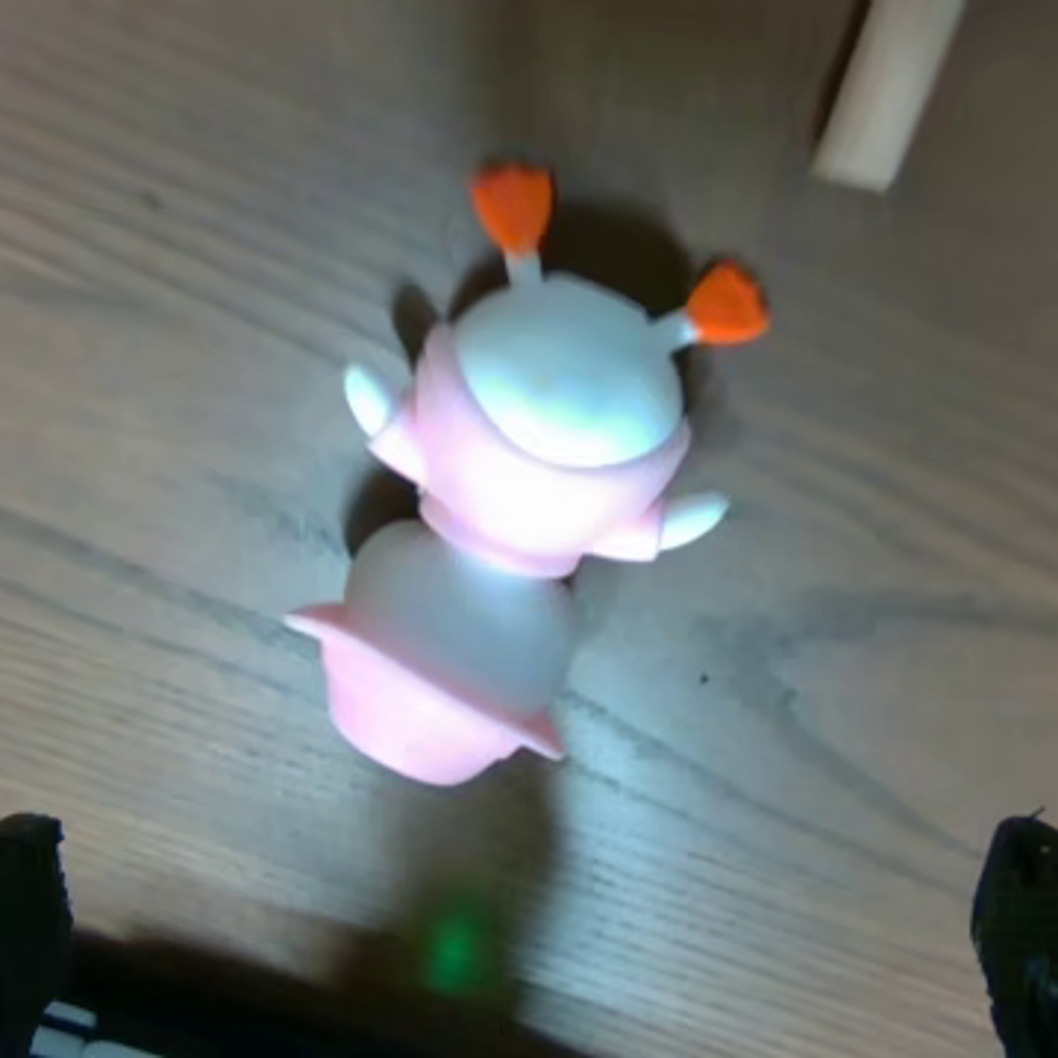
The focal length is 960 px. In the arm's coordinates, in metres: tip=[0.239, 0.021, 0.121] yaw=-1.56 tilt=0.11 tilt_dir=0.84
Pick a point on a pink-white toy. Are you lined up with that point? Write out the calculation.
Pink-white toy: at (536, 430)
Going straight down, the gripper lands at: (542, 528)
Gap right in the picture ≈ -0.001 m
Gap up in the picture ≈ 0.021 m
Picture right, in the arm's axes = (cos(yaw), sin(yaw)) = (cos(-1.56), sin(-1.56)) = (0.011, -1.000)
Picture up, in the arm's axes = (-sin(yaw), cos(yaw)) = (1.000, 0.011)
Move = gap right × picture right + gap up × picture up = -0.001 × (0.011, -1.000) + 0.021 × (1.000, 0.011) = (0.021, 0.001) m
New position = tip + move = (0.239, 0.021) + (0.021, 0.001) = (0.260, 0.022) m
Length of the move = √(0.021² + 0.001²) = 0.021 m
Lined up (within 0.02 m)? 0.021 ≥ 0.02, so no
